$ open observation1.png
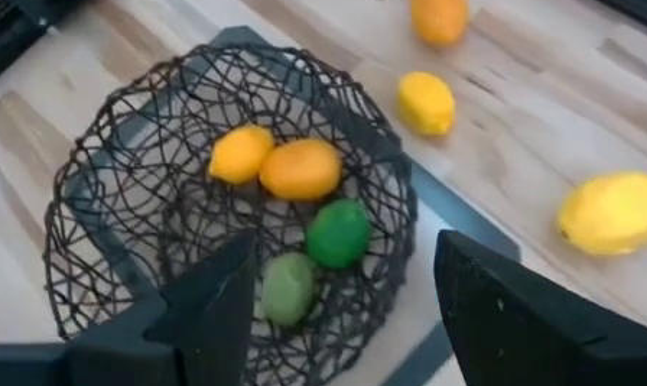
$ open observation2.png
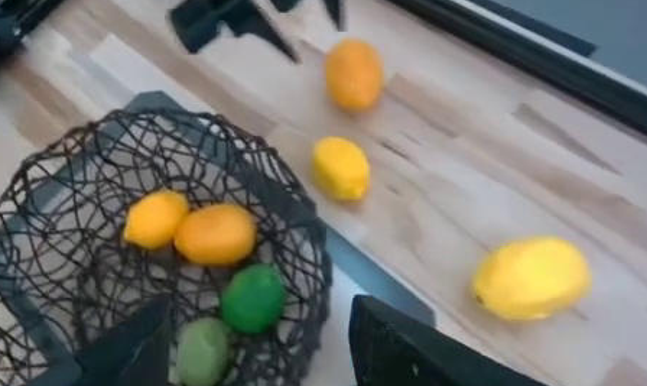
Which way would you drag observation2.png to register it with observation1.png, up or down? Up.
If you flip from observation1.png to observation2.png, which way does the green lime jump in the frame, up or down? Down.
